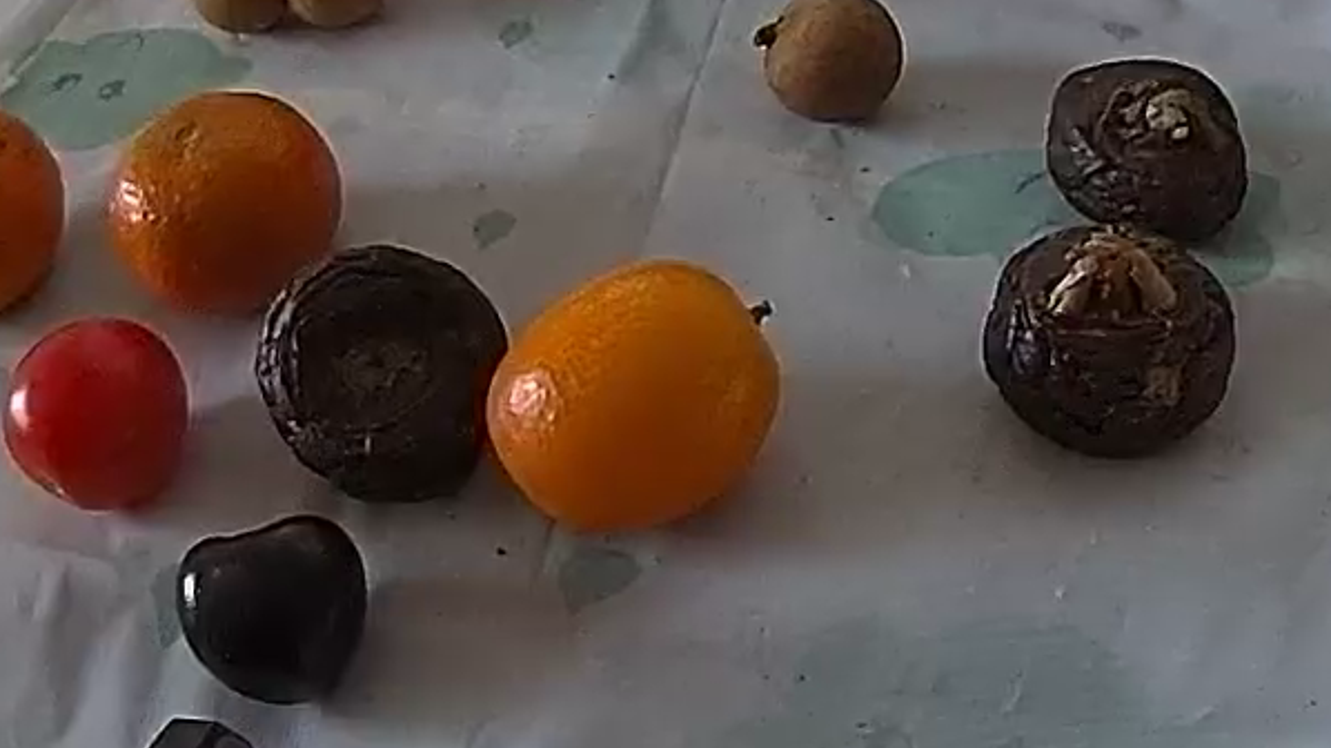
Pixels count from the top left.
Query: What distance is the small oval orange kumquat-like fruit at (637, 397) from the camera at?
Result: 18.0 cm
Query: Tell me the width of the small oval orange kumquat-like fruit at (637, 397) in the real world.
Result: 4.0 cm
Query: Camera-to-dark wrinkled fruit at (1107, 348) range?
Result: 19.0 cm
